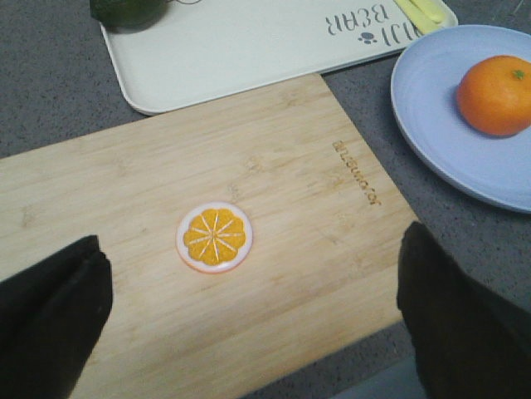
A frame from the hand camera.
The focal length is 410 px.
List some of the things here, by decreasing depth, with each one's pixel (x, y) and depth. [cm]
1. yellow knife: [421, 22]; 46.8 cm
2. white tray: [199, 51]; 43.3 cm
3. light blue plate: [426, 77]; 42.0 cm
4. orange fruit: [494, 96]; 35.4 cm
5. orange slice coaster: [213, 237]; 30.6 cm
6. wooden cutting board: [318, 277]; 29.9 cm

